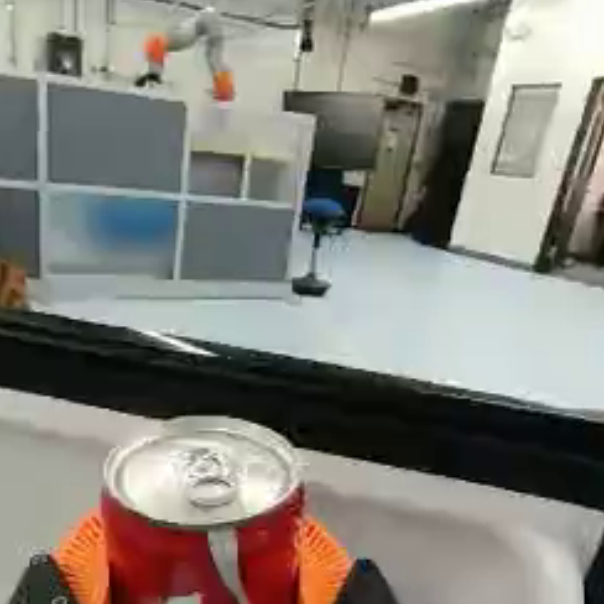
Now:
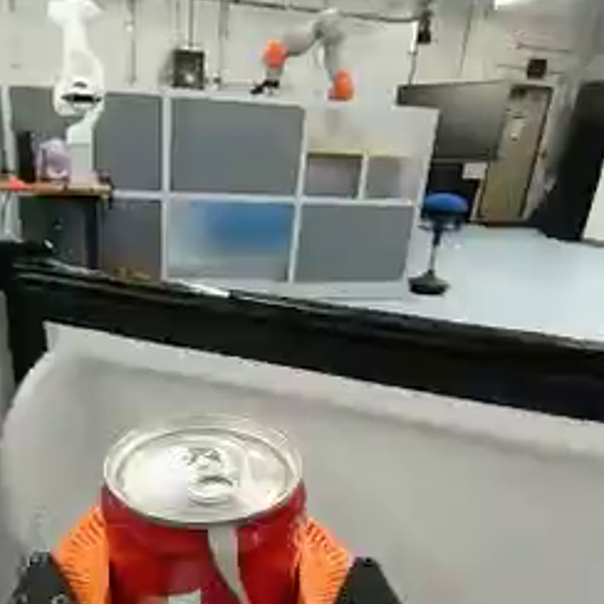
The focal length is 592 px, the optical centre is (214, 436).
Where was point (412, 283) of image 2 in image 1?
[294, 284]
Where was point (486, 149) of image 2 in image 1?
[365, 158]
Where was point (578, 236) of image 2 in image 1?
[444, 243]
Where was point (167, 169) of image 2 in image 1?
[43, 158]
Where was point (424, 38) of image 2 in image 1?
[307, 46]
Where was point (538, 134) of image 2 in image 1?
[411, 147]
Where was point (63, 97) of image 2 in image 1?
out of view
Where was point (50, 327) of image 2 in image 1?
out of view
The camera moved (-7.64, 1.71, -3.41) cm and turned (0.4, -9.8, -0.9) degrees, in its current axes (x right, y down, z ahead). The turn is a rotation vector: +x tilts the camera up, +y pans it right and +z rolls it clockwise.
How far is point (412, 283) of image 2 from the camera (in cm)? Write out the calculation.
Match in image 1: (294, 284)
Lens distortion: small
Corrected for the turn = (294, 284) rotated by (-0.4, 9.8, 0.9) degrees = (403, 285)
Parallax in x = 403 - 412 = -9 px, too small to triangulate
Depth by eye ≈ 432.8 cm
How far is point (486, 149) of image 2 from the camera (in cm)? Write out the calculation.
Match in image 1: (365, 158)
Lens distortion: small
Corrected for the turn = (365, 158) rotated by (-0.4, 9.8, 0.9) degrees = (483, 149)
Parallax in x = 483 - 486 = -3 px, too small to triangulate
Depth by eye ≈ 723.7 cm
